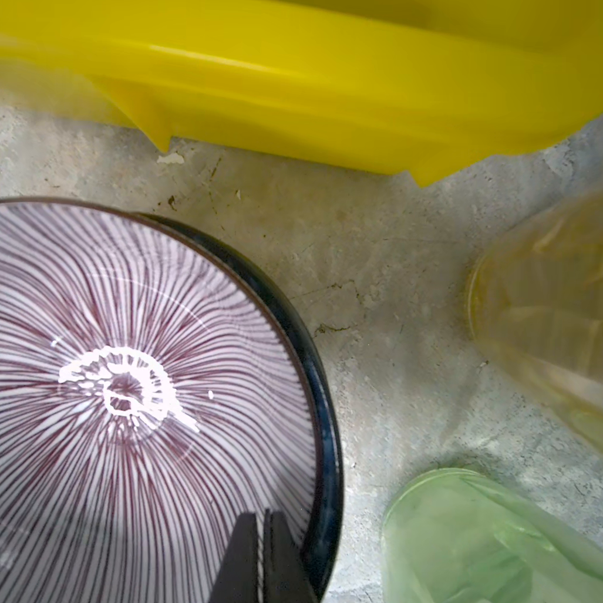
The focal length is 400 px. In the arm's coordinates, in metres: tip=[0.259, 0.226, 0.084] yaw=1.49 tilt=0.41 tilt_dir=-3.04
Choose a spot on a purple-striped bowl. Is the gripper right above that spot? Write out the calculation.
Purple-striped bowl: pixel (44, 418)
Spot straight below the gripper: (259, 496)
Error right in the picture ~ -0.068 m
Error up in the picture ~ 0.018 m
Picture right, in the arm's axes = (cos(yaw), sin(yaw)) = (cos(1.49), sin(1.49)) = (0.081, 0.997)
Picture up, in the arm's axes = (-sin(yaw), cos(yaw)) = (-0.997, 0.081)
Move = error right * picture right + error up * picture up = -0.068 * (0.081, 0.997) + 0.018 * (-0.997, 0.081) = (-0.023, -0.066) m
Target = tip + move = (0.259, 0.226) + (-0.023, -0.066) = (0.236, 0.160) m
Distance to move = sqrt((-0.023)**2 + (-0.066)**2) = 0.070 m
Lined up (within 0.02 m)? 0.070 >= 0.02, so no
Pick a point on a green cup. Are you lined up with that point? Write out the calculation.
Green cup: pixel (502, 571)
Spot straight below the gripper: (259, 496)
Error right in the picture ~ 0.063 m
Error up in the picture ~ -0.014 m
Picture right, in the arm's axes = (cos(yaw), sin(yaw)) = (cos(1.49), sin(1.49)) = (0.081, 0.997)
Picture up, in the arm's axes = (-sin(yaw), cos(yaw)) = (-0.997, 0.081)
Move = error right * picture right + error up * picture up = 0.063 * (0.081, 0.997) + (-0.014) * (-0.997, 0.081) = (0.019, 0.062) m
Target = tip + move = (0.259, 0.226) + (0.019, 0.062) = (0.278, 0.288) m
Distance to move = sqrt(0.019**2 + 0.062**2) = 0.065 m
Lined up (within 0.02 m)? 0.065 >= 0.02, so no
